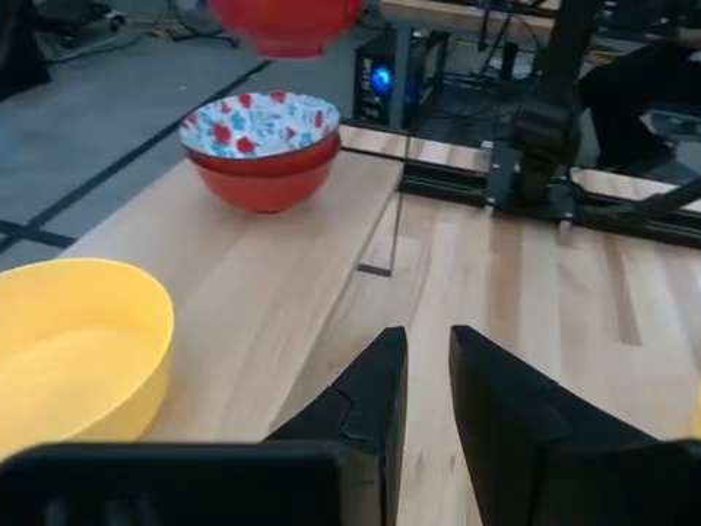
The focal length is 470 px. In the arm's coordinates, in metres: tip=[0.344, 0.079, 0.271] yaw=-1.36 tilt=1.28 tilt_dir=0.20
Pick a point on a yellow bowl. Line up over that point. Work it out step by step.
Yellow bowl: pixel (43, 342)
Spot straight below the gripper: below the image
Gap right in the image: about -0.197 m
Gap up in the image: about 0.103 m
Image right, in the arm's axes = (cos(yaw), sin(yaw)) = (cos(-1.36), sin(-1.36)) = (0.209, -0.978)
Image up, in the arm's axes = (-sin(yaw), cos(yaw)) = (0.978, 0.209)
Move = gap right * image right + gap up * image up = -0.197 * (0.209, -0.978) + 0.103 * (0.978, 0.209) = (0.060, 0.214) m
New position = tip + move = (0.344, 0.079) + (0.060, 0.214) = (0.404, 0.293) m
Distance to move = sqrt(0.060^2 + 0.214^2) = 0.222 m
Lined up before moving (within 0.02 m)? 0.222 >= 0.02, so no
